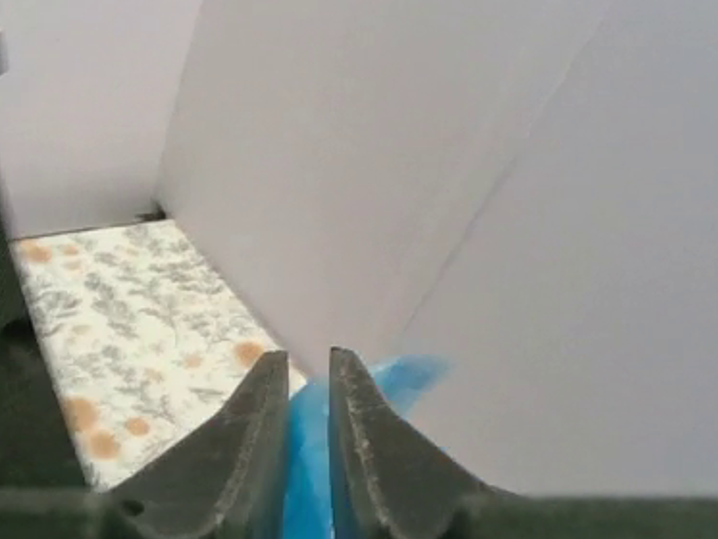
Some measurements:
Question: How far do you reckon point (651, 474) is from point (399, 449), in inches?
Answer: It's about 21.3 in.

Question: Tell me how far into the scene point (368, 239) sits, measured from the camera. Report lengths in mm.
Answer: Somewhere near 730 mm.

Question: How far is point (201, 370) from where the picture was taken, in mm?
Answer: I'd estimate 759 mm.

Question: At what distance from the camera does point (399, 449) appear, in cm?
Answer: Approximately 9.4 cm.

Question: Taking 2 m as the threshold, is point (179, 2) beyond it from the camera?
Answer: no

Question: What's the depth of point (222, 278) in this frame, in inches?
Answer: It's roughly 35.1 in from the lens.

